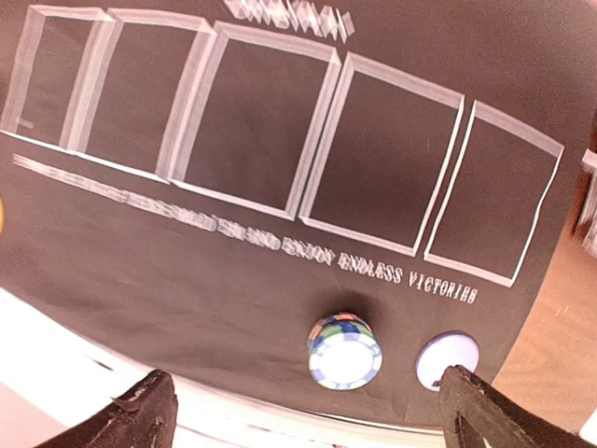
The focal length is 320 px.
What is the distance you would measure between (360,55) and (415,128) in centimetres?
5.2

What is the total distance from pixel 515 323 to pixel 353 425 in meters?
0.148

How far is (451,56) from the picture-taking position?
6.24 inches

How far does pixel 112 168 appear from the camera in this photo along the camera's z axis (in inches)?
6.71

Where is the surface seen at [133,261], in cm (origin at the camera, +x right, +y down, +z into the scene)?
(-10.7, 2.5, 18.1)

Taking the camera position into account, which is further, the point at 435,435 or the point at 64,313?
the point at 435,435

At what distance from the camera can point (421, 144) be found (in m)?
0.170

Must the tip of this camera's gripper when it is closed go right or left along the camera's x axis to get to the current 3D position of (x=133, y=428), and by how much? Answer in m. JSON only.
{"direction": "left", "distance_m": 0.048}

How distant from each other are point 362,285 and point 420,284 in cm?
3.7

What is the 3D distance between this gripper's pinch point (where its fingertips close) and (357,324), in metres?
0.085

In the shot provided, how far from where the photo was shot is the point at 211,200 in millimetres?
176

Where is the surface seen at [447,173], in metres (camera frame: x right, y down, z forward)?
(0.085, -0.029, 0.172)

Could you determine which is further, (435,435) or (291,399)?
(435,435)

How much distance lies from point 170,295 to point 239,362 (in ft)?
0.209

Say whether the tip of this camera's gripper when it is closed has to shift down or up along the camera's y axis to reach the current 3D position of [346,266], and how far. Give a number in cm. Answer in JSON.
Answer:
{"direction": "up", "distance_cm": 2.9}

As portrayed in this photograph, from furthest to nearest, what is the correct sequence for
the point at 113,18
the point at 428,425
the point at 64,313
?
the point at 428,425
the point at 64,313
the point at 113,18

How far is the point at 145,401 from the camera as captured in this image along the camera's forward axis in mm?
74

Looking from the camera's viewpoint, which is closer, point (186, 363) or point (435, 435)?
point (186, 363)

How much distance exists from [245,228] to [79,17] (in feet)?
0.626

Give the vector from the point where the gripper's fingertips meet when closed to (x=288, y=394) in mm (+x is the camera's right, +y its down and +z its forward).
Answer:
(-11, 66, 107)

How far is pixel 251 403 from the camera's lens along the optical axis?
208 mm

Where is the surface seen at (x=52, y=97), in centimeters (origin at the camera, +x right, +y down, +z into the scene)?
(-17.2, -8.5, 15.9)

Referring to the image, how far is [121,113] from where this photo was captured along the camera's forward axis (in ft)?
0.539

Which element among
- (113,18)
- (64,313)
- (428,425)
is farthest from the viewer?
(428,425)

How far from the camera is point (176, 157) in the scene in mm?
171

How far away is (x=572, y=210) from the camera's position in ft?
0.615

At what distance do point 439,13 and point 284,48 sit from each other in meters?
0.099
